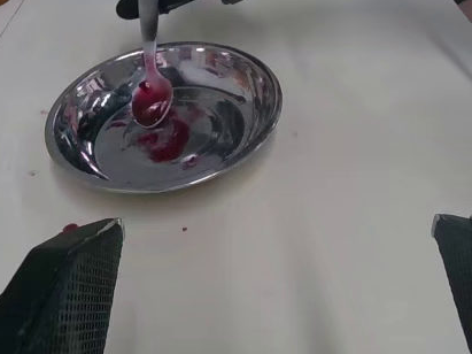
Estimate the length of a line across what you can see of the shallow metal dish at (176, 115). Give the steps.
Real size ~ 13.7 cm
Opposite edges: (47, 144), (280, 92)
Size in pixels = sqrt((280 - 47)**2 + (144 - 92)**2) = 239 px
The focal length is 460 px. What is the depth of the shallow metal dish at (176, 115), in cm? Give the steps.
Distance from the camera = focal length * real size / size in pixels = 460 * 13.7 / 239 = 26.4 cm
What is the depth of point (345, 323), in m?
0.192
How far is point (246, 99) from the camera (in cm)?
28.5
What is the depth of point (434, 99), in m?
0.286
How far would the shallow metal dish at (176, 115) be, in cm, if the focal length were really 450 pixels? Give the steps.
Distance from the camera = focal length * real size / size in pixels = 450 * 13.7 / 239 = 25.8 cm
